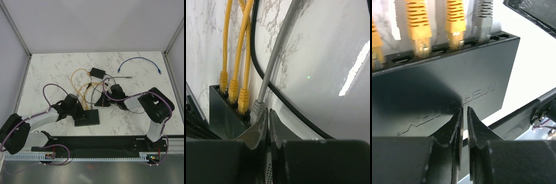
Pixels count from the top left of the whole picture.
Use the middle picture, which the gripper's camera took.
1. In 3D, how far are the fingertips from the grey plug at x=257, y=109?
2.3 cm
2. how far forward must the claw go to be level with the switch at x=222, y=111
4.5 cm
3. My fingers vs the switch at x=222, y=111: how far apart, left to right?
7.2 cm left
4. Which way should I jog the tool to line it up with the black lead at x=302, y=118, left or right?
right
